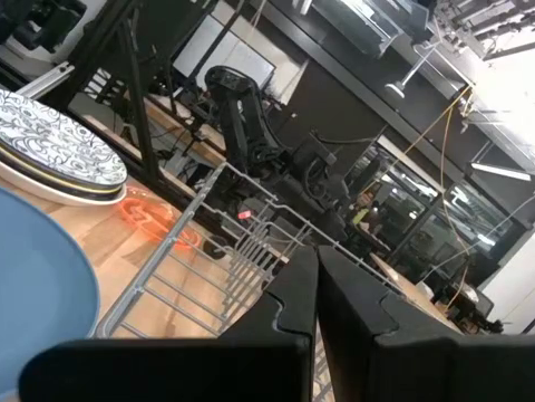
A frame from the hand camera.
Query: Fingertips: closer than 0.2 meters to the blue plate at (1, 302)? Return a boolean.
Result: false
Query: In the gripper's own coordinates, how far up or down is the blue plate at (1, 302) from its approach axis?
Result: 0.122 meters down
